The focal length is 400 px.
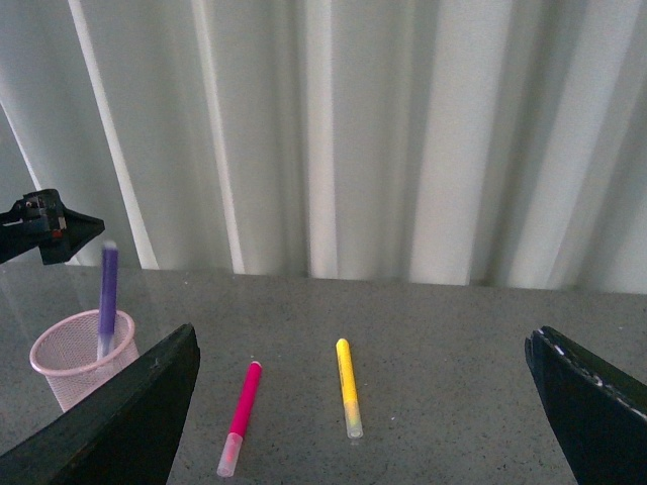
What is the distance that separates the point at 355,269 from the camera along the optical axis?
25.81 inches

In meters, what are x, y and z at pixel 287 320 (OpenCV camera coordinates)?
(-0.051, 0.103, 0.565)

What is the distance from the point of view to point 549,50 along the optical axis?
49.1 cm

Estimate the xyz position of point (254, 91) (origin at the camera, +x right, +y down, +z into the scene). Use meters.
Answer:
(-0.095, -0.212, 0.544)

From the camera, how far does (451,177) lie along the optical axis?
55.6 centimetres

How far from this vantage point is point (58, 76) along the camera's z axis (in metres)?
0.563

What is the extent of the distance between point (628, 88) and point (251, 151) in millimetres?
485

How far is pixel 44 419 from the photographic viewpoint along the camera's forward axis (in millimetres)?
422

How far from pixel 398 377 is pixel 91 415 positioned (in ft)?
1.435

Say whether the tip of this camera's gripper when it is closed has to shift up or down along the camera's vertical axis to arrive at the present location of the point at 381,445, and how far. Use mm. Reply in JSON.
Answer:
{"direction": "down", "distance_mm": 171}

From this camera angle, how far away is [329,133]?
0.539 meters

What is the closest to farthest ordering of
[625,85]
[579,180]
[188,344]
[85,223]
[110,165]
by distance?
[188,344], [85,223], [625,85], [579,180], [110,165]

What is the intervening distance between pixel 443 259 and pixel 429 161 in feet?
0.520

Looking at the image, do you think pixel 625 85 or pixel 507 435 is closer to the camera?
pixel 507 435

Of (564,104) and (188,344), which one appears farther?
(564,104)

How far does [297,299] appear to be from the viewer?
60.9 centimetres

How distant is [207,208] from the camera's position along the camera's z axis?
2.209 ft

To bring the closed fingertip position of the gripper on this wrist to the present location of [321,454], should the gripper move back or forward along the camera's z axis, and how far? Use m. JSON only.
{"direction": "forward", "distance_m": 0.284}

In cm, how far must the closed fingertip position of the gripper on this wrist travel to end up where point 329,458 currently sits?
33.2

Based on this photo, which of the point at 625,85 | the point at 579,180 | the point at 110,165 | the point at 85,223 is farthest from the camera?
the point at 110,165

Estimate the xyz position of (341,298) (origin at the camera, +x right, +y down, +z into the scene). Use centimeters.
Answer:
(2.6, 7.7, 61.1)

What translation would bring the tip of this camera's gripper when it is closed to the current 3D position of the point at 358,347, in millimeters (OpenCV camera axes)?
(36, 105, 413)

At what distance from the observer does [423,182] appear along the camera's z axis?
574 millimetres

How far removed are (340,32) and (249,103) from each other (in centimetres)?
15.3

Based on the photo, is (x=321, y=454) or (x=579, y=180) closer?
(x=321, y=454)

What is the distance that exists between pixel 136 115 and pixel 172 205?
0.147 m

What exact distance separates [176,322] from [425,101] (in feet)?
1.486
